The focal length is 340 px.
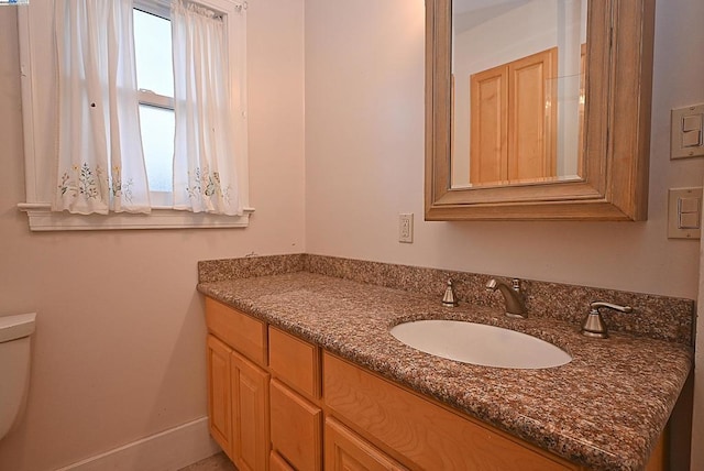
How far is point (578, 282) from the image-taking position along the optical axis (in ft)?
3.17

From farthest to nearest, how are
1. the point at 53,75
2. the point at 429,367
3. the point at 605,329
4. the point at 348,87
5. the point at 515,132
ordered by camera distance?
the point at 348,87 → the point at 53,75 → the point at 515,132 → the point at 605,329 → the point at 429,367

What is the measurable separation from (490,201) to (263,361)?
3.06 feet

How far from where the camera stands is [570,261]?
978mm

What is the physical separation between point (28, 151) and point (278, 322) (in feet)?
3.69

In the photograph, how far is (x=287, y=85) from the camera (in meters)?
1.90

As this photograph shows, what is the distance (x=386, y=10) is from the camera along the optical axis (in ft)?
4.86

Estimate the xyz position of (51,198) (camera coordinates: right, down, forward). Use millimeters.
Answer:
(-1125, -138, 1261)

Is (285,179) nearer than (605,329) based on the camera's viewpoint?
No

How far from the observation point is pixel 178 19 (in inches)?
58.9

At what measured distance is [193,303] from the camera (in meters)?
1.63

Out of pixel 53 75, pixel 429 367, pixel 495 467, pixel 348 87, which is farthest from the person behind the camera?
pixel 348 87

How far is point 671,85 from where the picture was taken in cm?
80

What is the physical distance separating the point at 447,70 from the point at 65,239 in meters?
1.56

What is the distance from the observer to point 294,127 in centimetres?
194

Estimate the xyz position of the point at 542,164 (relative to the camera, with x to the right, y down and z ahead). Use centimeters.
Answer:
(54, -20, 96)

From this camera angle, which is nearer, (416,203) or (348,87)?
(416,203)

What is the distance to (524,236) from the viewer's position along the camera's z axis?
1075 millimetres

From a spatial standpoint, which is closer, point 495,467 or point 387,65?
point 495,467

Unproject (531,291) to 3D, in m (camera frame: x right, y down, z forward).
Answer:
(0.56, 0.17, 1.04)

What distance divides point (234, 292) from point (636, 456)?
1.31 metres

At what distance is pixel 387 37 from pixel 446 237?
0.91 metres

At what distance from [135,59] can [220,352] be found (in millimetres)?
1314
